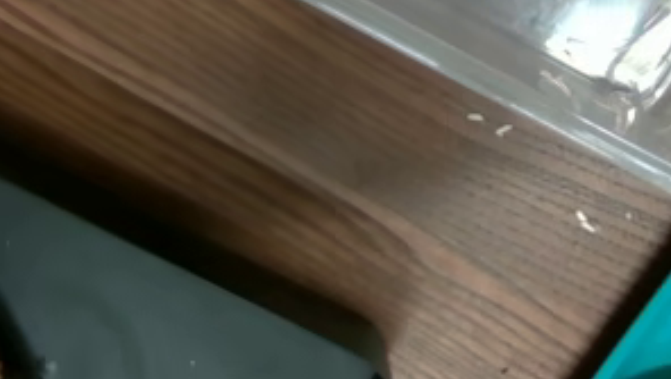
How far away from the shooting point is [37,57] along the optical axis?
294mm

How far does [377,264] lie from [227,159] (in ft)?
0.236

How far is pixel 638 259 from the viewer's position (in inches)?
11.03

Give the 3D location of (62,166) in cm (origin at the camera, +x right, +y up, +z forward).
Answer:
(-10.8, 0.9, 30.5)

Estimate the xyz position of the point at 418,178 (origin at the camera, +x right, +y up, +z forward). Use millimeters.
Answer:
(33, 4, 285)

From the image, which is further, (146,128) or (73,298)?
(73,298)

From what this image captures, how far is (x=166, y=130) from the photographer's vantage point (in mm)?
295

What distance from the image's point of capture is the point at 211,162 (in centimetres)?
29.6

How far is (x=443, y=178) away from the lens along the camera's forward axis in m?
0.284

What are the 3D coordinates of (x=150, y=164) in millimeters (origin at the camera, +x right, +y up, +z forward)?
(-72, 10, 299)

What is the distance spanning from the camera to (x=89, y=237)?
1.014 feet

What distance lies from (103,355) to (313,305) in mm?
93

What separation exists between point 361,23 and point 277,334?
0.428 feet

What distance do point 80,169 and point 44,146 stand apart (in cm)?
1.7

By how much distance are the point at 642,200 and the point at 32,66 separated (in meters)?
0.241

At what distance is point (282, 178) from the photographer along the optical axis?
29.3 cm

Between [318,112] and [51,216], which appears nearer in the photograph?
[318,112]

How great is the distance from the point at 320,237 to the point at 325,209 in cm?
1.2

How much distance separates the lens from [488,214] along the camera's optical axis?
0.285 m

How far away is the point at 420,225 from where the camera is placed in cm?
29.0

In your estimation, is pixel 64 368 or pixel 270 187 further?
pixel 64 368
